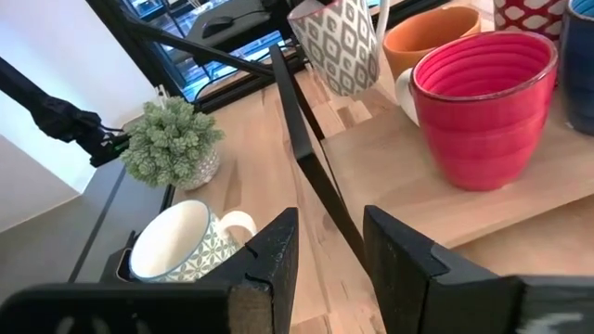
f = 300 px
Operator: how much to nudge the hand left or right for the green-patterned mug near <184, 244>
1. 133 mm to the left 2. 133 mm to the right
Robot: 1
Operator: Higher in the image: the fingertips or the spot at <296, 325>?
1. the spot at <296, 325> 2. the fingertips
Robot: 2
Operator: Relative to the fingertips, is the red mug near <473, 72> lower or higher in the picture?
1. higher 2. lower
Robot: 1
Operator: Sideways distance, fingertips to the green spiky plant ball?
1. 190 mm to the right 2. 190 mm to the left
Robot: 2
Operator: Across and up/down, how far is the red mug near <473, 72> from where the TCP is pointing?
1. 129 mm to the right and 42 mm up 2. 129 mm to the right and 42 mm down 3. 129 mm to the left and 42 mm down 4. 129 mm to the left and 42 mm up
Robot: 1
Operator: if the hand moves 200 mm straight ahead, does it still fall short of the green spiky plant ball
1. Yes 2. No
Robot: 1
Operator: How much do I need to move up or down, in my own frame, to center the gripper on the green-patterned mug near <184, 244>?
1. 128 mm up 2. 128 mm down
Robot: 2
